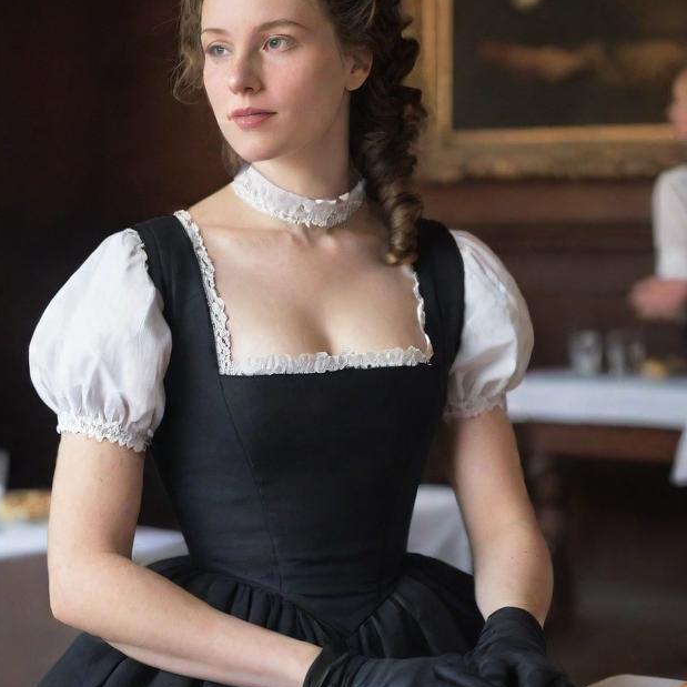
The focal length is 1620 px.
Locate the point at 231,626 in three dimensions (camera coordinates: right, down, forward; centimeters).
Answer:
(-10, 25, 145)

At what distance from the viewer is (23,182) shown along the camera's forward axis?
605cm

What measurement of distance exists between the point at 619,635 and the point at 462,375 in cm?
349

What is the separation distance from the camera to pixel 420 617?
5.28ft

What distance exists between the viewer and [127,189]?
21.0ft

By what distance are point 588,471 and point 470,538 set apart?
13.3ft

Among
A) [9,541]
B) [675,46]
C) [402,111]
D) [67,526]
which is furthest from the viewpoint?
[675,46]

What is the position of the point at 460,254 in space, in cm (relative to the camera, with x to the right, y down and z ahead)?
(13, -10, 178)

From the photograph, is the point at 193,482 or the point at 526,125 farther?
the point at 526,125

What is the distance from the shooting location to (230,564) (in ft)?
5.25

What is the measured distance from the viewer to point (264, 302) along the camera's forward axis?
1621 millimetres

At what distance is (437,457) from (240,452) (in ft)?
7.68

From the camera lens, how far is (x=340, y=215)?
1.73 m

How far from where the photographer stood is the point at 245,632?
144 centimetres

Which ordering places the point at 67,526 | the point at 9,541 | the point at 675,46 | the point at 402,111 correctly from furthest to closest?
1. the point at 675,46
2. the point at 9,541
3. the point at 402,111
4. the point at 67,526

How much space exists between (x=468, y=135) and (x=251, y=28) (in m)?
4.21

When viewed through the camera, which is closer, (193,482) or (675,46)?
(193,482)

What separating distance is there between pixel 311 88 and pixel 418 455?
0.39m

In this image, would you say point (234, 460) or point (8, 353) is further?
point (8, 353)

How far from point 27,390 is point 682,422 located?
99.1 inches

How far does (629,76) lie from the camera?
17.8ft

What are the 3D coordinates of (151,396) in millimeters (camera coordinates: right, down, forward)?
(-183, 51, 1546)

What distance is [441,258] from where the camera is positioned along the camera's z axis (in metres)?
1.77
